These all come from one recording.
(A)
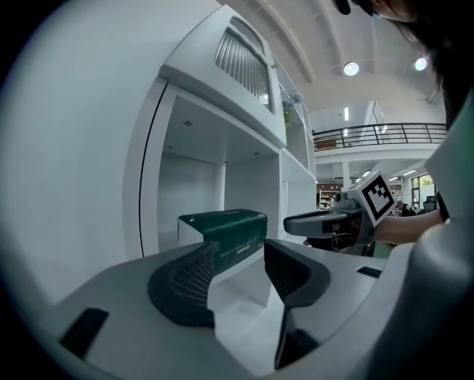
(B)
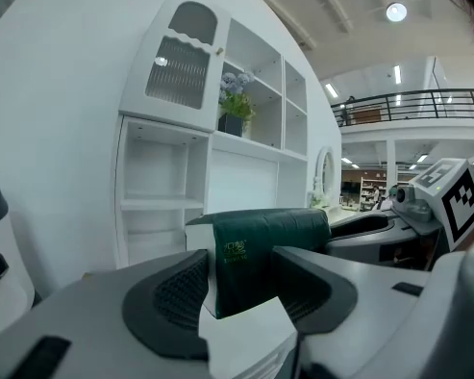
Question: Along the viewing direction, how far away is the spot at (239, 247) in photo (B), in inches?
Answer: 3.6

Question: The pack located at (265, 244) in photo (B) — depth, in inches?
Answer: 3.9

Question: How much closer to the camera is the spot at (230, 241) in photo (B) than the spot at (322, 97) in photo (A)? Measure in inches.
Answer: 137.1

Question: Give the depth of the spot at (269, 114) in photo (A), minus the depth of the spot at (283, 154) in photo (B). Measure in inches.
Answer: -20.5

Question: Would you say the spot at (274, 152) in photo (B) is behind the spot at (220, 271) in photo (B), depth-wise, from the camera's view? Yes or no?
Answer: Yes

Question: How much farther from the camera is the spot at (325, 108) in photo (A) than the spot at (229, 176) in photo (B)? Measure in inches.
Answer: 119.4

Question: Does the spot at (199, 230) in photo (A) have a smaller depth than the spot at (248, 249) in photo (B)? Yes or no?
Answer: No

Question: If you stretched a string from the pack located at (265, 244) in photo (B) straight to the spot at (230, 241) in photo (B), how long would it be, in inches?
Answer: 1.0

